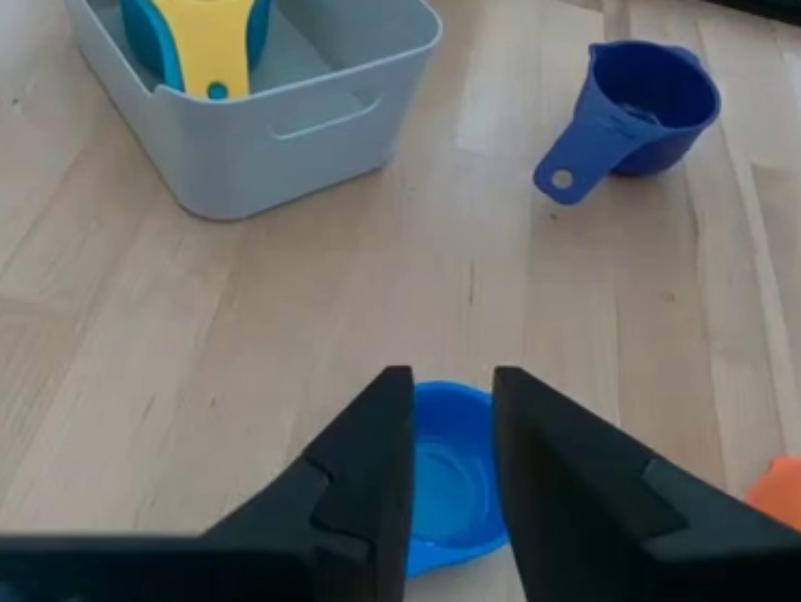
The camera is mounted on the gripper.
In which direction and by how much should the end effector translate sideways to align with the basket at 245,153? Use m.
left: 0.068
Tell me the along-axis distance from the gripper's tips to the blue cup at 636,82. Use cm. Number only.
34.4
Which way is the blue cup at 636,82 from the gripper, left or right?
right
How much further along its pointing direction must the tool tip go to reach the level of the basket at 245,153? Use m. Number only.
0.211
